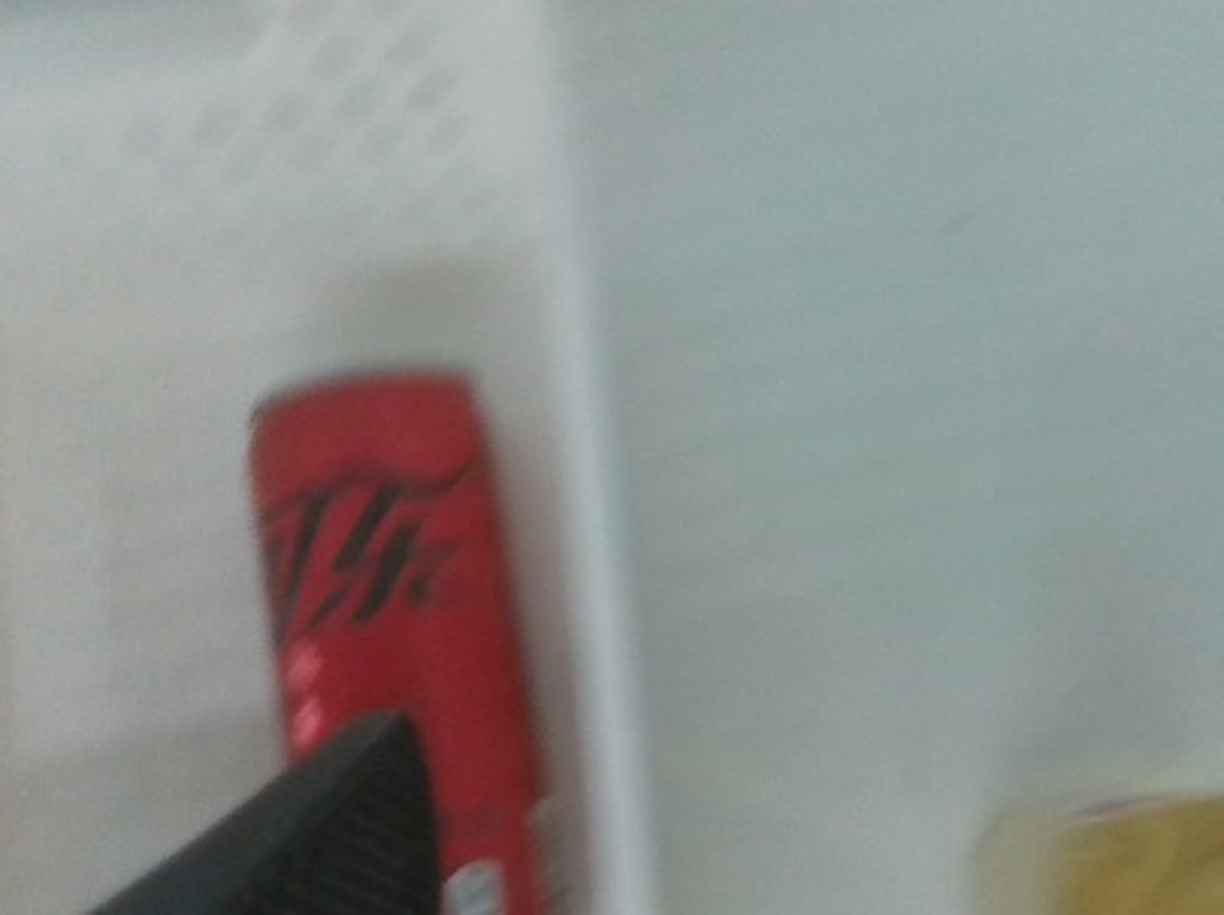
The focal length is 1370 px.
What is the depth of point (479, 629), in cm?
27.9
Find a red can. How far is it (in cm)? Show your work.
Location: (397, 659)
Endpoints: (283, 709), (524, 671)
Apparent span = √((524 − 283)² + (709 − 671)²) = 244 px
Real span ≈ 4.8 cm
Depth = focal length × real span ÷ apparent span = 1370 × 4.8 ÷ 244 = 27.0 cm
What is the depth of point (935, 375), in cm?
37.2
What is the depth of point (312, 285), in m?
0.343
